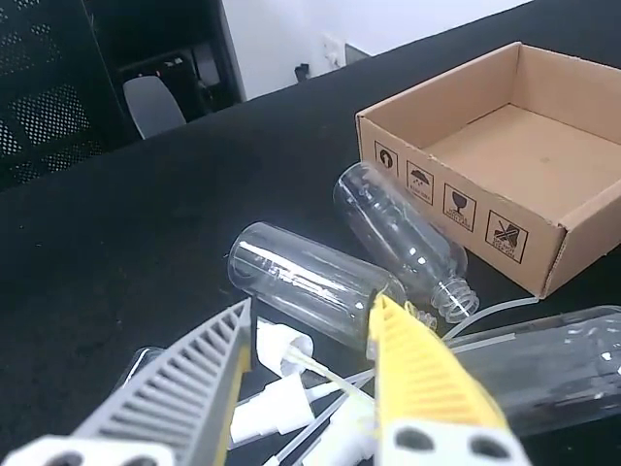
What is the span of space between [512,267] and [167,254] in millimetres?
225

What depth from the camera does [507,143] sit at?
369mm

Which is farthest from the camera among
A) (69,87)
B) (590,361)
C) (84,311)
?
(69,87)

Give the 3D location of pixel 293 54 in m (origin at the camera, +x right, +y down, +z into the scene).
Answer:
(-0.029, -0.717, 1.837)

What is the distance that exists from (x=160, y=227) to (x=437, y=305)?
20.6 centimetres

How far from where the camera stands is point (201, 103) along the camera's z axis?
5.633 feet

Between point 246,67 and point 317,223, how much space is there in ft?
5.369

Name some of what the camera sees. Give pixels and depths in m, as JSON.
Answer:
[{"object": "spray tops", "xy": [281, 387], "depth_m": 0.221}, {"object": "box", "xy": [524, 147], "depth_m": 0.361}]

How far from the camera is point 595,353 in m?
0.210

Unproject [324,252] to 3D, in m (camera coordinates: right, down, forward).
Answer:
(0.013, 0.014, 0.237)

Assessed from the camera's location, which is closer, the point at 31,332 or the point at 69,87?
the point at 31,332

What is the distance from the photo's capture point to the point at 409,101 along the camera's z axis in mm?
345

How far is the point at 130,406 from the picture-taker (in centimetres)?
8.1

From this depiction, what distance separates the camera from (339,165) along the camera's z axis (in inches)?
14.08

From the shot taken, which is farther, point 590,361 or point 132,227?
point 132,227

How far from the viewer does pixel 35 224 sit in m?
0.370

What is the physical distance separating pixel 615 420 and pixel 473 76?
27.0 cm

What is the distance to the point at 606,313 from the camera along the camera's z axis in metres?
0.223
